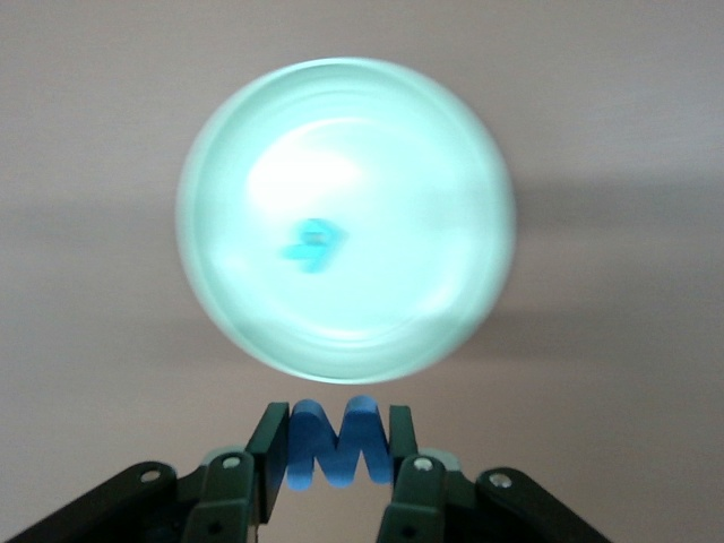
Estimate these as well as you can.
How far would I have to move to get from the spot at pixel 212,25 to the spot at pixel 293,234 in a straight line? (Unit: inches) 5.5
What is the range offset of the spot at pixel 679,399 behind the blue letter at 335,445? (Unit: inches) 5.9
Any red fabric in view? No.
